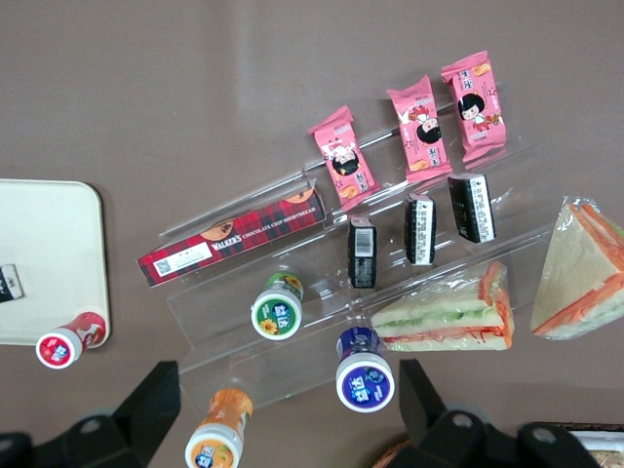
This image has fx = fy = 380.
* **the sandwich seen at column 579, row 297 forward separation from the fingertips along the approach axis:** 19.1 cm
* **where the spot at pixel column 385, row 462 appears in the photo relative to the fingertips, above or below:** below
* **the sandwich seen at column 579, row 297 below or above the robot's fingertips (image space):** above
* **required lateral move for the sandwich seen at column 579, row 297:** right
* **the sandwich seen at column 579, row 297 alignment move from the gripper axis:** 25.4 cm right, then 3.0 cm down
